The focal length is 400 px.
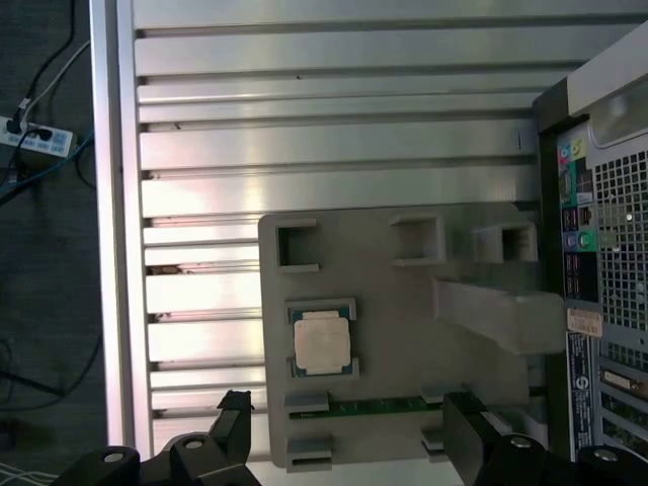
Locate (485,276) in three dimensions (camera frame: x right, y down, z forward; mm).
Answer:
(135, 24, 332)

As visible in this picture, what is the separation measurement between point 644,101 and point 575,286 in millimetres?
136

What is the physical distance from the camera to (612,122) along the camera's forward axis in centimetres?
26.5

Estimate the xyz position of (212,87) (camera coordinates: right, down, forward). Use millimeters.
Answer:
(-94, -135, 334)

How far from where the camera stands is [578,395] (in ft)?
1.045

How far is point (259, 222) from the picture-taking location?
1.079 ft

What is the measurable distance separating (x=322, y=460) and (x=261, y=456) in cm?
5.7

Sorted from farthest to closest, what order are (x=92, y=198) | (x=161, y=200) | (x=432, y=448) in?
(x=92, y=198)
(x=161, y=200)
(x=432, y=448)

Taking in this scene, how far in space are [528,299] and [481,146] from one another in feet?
0.613

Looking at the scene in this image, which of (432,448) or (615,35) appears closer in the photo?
(432,448)

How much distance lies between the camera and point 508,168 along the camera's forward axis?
0.339m

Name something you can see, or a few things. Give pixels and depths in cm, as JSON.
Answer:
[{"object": "cpu", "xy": [323, 340], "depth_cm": 31.2}]

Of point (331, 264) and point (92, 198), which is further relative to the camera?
point (92, 198)

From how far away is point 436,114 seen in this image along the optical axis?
33.9cm

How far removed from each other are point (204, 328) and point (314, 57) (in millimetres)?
245

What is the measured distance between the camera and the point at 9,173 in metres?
1.075

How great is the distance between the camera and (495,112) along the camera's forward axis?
340 millimetres

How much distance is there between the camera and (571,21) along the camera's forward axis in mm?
341
